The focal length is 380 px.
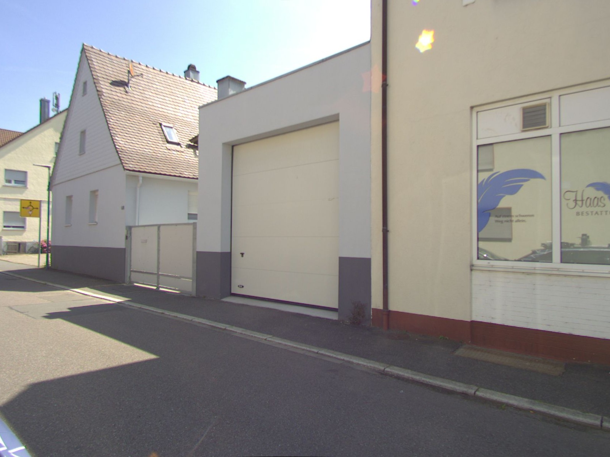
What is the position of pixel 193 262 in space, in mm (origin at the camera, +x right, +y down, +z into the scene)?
(-2866, 842, 9655)

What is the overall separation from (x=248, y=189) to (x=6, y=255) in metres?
33.0

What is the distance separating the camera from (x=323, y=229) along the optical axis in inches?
296

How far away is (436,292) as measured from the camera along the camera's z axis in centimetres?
576

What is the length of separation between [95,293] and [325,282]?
744 centimetres

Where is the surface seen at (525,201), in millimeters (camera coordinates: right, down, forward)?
(2920, -347, 5175)

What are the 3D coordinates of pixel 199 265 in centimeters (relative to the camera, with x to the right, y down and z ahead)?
(-268, 90, 951)

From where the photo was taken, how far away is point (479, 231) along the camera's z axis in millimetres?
5518

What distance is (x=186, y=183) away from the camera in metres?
13.9

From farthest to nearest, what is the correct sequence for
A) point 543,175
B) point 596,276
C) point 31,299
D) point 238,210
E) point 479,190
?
point 31,299 > point 238,210 > point 479,190 > point 543,175 > point 596,276

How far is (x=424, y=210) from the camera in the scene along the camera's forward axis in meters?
5.94

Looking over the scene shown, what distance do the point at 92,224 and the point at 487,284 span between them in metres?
14.4

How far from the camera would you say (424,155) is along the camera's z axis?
5.96m

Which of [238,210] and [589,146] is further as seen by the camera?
[238,210]

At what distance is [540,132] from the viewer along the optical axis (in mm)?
5093

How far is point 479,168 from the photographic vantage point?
5533mm

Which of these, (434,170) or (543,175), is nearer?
(543,175)

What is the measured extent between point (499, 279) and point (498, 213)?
0.88 meters

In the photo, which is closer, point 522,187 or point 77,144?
point 522,187

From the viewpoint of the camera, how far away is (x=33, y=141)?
32884 mm

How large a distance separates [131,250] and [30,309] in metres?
4.21

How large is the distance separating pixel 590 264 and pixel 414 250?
7.06 ft

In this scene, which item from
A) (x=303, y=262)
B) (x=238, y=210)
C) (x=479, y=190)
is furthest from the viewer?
(x=238, y=210)
